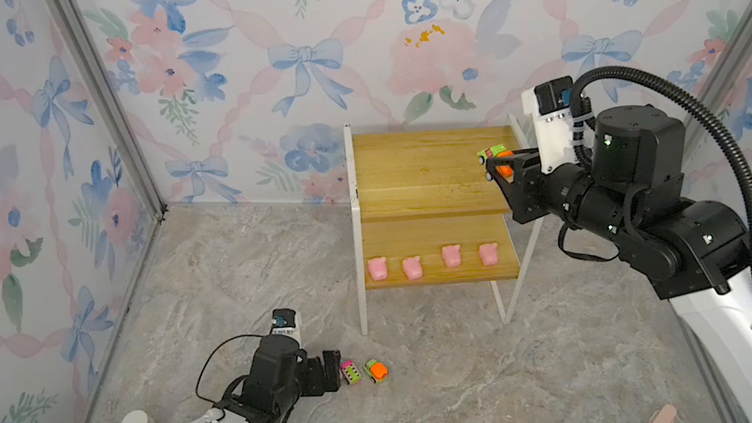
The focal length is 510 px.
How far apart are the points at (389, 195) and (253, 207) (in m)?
0.55
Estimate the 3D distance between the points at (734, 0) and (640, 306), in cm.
57.2
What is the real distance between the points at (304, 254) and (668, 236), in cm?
81.6
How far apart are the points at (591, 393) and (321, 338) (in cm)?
51.5
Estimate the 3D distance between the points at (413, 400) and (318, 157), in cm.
57.0
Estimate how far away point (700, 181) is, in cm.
107.1
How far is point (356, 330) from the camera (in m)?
1.01
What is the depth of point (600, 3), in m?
0.89
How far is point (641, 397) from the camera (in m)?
0.93
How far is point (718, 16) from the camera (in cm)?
90.5
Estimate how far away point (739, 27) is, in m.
0.91
